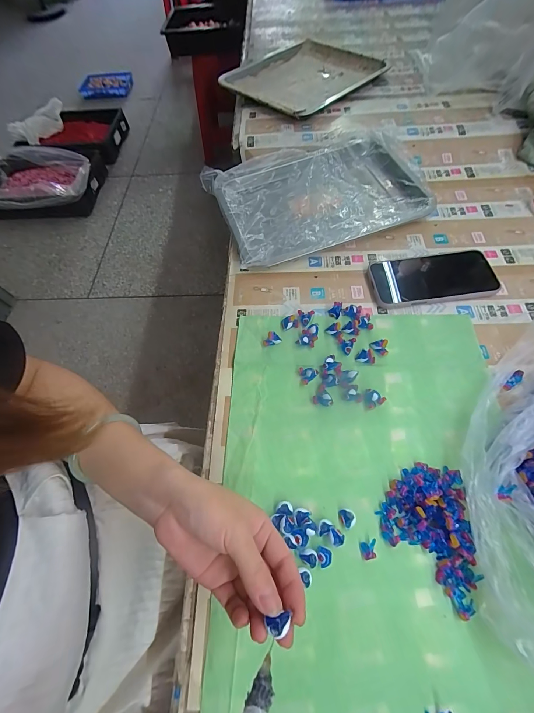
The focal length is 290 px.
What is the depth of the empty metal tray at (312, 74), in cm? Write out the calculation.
Edge pixels: (218, 82), (387, 65)
Actual size ~ 36.1 cm
Size in the image = sqrt((387 - 218)**2 + (82 - 65)**2) = 170 px
Depth = focal length * actual size / size in the image = 290 * 36.1 / 170 = 61.6 cm
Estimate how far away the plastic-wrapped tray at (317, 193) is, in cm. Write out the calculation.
Edge pixels: (226, 223), (414, 165)
Actual size ~ 31.5 cm
Size in the image = sqrt((414 - 226)**2 + (223 - 165)**2) = 197 px
Depth = focal length * actual size / size in the image = 290 * 31.5 / 197 = 46.4 cm
